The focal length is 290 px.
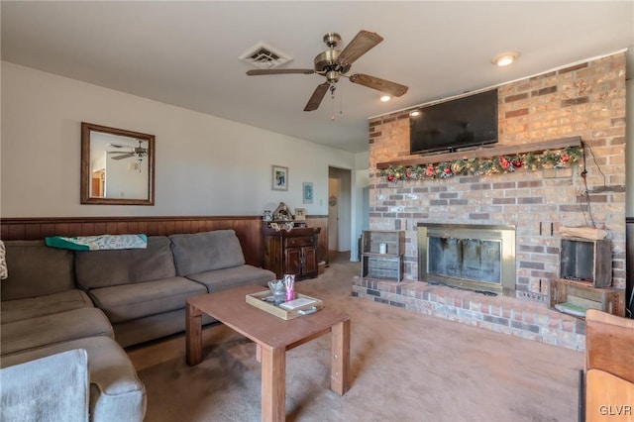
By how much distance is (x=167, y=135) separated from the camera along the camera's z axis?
3498 millimetres

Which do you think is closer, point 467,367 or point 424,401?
point 424,401

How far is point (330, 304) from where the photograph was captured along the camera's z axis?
3.40 m

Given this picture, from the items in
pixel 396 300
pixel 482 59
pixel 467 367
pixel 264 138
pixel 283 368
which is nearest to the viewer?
pixel 283 368

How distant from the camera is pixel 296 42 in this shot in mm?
2150

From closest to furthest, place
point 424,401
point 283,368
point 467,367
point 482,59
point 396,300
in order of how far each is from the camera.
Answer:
point 283,368 → point 424,401 → point 467,367 → point 482,59 → point 396,300

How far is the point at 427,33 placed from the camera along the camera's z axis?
2059mm

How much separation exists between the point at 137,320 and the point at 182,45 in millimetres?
2174

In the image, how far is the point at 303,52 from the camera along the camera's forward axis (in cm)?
228

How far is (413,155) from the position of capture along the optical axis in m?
3.54

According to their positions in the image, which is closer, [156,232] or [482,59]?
[482,59]

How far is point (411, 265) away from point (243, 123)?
3060mm

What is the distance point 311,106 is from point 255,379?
2.07m

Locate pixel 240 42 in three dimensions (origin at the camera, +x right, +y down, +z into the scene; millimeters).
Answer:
(-577, -1269, 2170)

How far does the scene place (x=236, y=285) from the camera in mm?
2854

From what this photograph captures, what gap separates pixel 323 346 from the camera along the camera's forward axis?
238 centimetres

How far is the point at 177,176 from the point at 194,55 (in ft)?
5.45

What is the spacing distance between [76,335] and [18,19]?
2.09 meters

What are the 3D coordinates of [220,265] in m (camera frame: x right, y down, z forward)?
(-1.10, 0.62, 3.28)

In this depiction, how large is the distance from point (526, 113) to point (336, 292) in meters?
2.91

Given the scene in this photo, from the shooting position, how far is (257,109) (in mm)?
3635

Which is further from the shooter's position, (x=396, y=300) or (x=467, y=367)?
(x=396, y=300)

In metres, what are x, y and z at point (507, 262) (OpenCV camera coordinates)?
(1.91, 0.51, 2.89)
